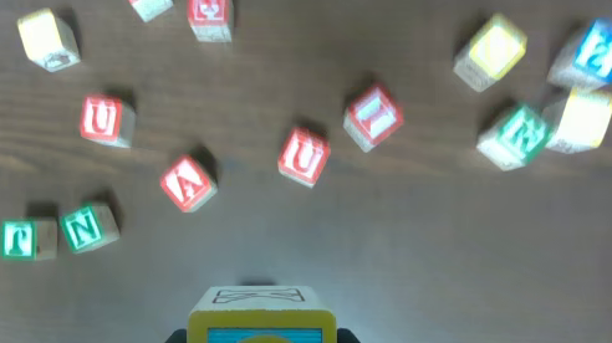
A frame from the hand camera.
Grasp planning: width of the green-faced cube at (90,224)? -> 3.9 centimetres
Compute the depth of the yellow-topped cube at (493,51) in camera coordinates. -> 28.3 centimetres
